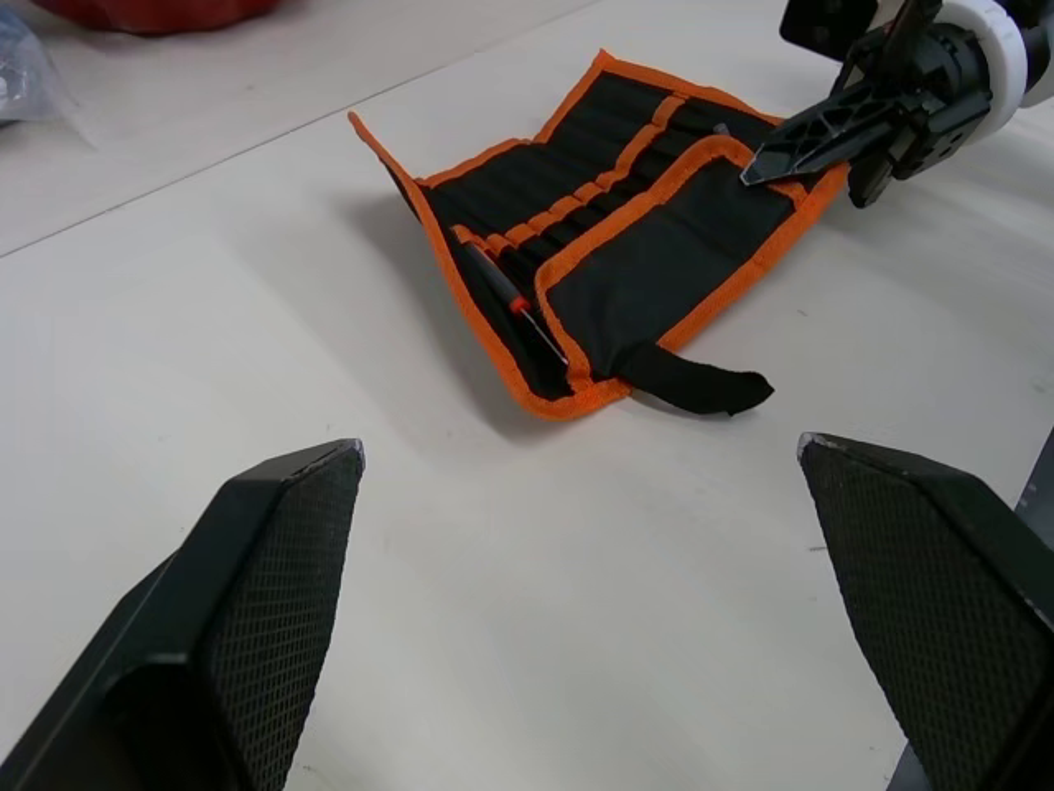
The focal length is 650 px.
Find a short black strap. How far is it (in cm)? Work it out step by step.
Position in the image: (697, 388)
Edge pixels: (616, 363), (762, 403)
Apparent span = sqrt((762 - 616)^2 + (403 - 363)^2) = 151 px
Real span: about 5.7 cm
Depth = focal length * real span / apparent span = 650 * 5.7 / 151 = 24.5 cm
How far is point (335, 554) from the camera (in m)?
0.089
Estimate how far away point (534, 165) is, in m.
0.337
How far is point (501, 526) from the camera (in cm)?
21.1
